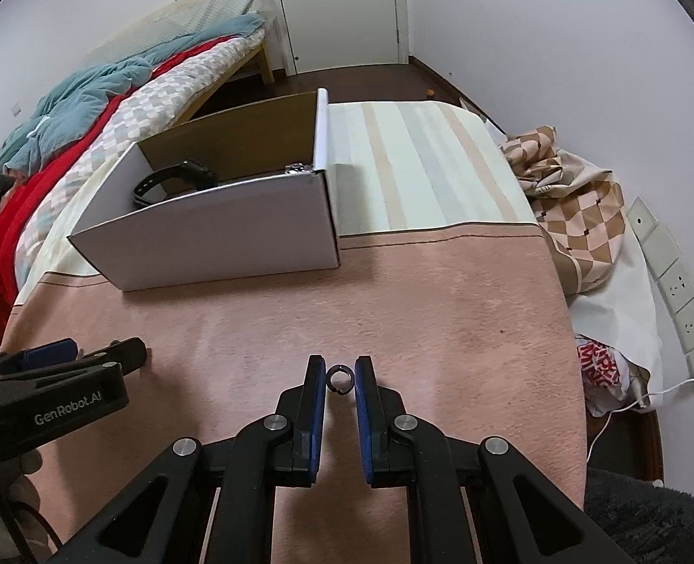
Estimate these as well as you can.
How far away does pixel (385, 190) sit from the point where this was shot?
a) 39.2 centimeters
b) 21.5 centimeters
b
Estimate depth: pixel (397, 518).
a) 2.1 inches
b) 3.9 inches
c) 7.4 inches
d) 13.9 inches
b
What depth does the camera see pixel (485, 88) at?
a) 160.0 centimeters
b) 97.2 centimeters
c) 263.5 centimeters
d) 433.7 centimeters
b
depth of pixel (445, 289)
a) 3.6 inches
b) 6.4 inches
b
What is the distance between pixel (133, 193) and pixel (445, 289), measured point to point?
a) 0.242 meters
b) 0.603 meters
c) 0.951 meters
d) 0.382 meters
a
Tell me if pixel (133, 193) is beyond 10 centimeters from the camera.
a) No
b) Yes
b
